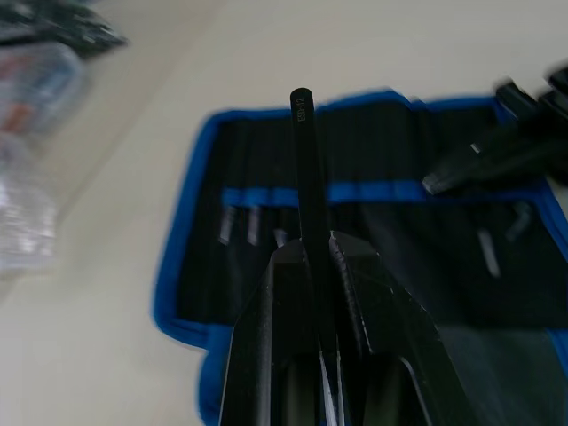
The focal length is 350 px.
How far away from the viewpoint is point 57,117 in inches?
12.15

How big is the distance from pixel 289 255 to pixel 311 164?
37mm

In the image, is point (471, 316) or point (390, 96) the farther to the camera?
point (390, 96)

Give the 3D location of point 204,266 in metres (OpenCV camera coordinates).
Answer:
(-0.044, 0.030, 0.192)

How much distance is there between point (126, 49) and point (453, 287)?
37.4cm

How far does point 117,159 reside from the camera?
0.260 m

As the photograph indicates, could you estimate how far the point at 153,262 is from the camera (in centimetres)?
20.2

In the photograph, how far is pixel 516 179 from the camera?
0.179 metres

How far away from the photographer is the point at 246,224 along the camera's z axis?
202 mm

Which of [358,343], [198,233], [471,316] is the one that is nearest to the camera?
[358,343]

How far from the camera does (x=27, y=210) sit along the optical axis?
0.677 ft

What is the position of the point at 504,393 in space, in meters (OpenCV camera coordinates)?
(0.089, 0.074, 0.139)

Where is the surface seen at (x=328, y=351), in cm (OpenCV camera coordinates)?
(0.9, 2.9, 7.2)

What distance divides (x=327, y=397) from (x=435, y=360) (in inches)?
0.85

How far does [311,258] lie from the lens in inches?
3.29

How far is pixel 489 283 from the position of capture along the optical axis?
16.4 cm

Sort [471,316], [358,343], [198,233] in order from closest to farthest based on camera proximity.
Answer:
[358,343] < [471,316] < [198,233]

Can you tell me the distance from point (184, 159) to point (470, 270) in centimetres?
19.0

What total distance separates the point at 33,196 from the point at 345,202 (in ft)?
0.628

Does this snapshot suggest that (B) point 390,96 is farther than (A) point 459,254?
Yes

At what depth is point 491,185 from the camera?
0.181 m

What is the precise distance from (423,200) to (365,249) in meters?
0.125

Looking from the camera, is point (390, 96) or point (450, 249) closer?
point (450, 249)
